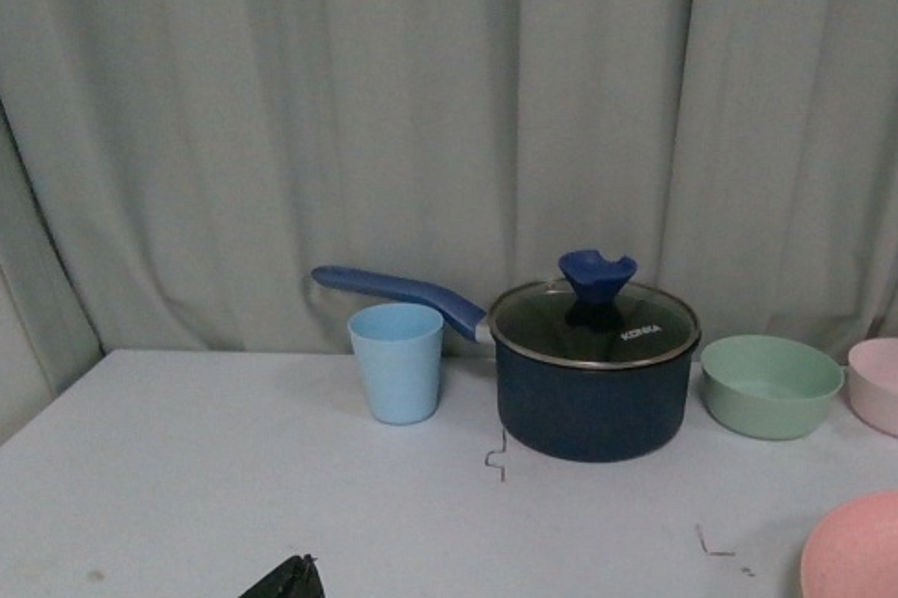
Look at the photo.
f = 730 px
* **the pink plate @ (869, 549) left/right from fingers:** Right by 20.6 cm
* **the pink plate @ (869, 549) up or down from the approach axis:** Down
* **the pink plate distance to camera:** 46.7 cm
